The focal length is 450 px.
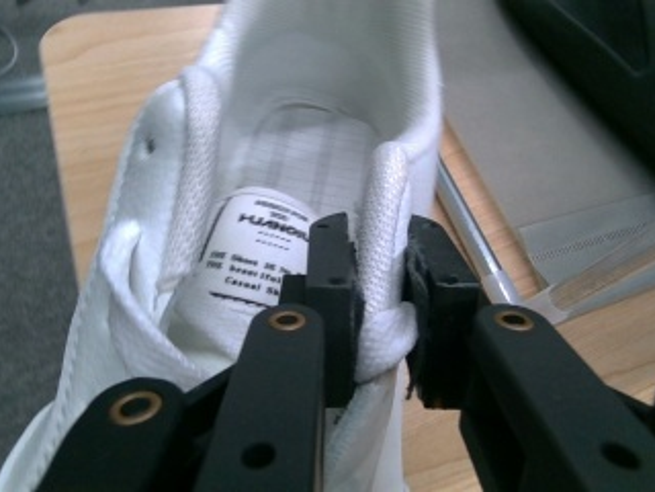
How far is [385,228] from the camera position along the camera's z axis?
0.10 meters

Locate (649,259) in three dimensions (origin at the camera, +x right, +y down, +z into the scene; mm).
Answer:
(88, 4, 121)

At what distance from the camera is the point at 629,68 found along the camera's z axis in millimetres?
231

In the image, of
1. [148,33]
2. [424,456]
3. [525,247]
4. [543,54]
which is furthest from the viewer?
[543,54]

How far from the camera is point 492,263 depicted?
0.19 metres

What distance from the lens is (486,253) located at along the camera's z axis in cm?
19.4

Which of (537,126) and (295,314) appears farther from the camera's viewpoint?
(537,126)

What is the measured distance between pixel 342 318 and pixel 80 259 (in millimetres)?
132

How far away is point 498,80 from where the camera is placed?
0.26 meters

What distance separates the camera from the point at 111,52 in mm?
219

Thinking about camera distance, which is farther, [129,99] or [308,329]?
[129,99]

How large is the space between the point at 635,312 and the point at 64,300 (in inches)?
33.06

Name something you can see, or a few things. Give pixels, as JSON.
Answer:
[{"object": "size label", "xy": [246, 251]}]

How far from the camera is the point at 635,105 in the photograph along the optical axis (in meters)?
0.23

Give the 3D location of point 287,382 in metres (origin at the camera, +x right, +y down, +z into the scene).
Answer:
(-0.005, 0.019, 0.060)

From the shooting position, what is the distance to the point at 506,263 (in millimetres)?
198

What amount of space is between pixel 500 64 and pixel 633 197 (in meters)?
0.11

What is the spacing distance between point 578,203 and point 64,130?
24.5 centimetres
